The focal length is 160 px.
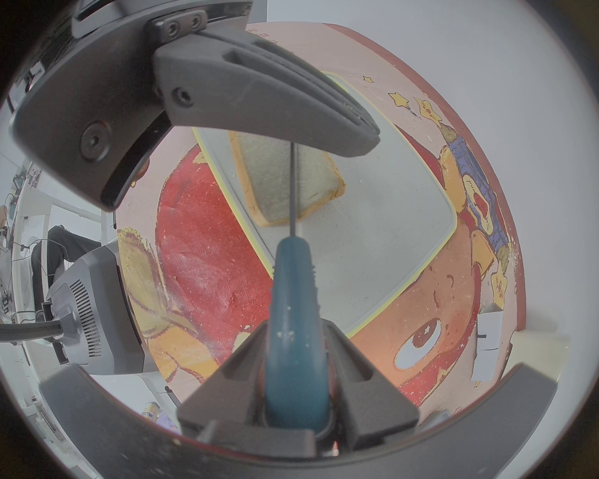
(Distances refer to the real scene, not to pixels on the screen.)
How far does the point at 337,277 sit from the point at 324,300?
0.018m

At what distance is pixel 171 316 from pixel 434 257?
229mm

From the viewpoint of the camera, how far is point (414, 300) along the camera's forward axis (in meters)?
0.116

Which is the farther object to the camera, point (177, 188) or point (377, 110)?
point (377, 110)

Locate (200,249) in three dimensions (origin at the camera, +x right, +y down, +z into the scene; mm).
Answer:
(-72, 7, 107)

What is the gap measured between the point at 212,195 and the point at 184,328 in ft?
0.340

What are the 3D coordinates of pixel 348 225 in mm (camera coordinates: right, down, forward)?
(37, -11, 119)

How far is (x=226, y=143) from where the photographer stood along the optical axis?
0.401 ft

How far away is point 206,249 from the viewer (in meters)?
0.108

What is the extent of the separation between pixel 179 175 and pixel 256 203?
0.084 m

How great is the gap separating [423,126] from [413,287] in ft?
0.727

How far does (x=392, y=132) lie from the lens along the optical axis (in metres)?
0.147

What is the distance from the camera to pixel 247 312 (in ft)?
0.339

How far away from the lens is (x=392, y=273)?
4.58 inches

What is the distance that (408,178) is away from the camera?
5.37 inches

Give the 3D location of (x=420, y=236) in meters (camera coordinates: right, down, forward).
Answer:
(0.110, -0.003, 0.126)

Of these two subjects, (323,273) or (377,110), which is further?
(377,110)

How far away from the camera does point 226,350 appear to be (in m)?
0.096

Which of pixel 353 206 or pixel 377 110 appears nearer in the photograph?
pixel 353 206

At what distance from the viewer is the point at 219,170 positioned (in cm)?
11.7

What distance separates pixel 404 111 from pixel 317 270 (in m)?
0.249
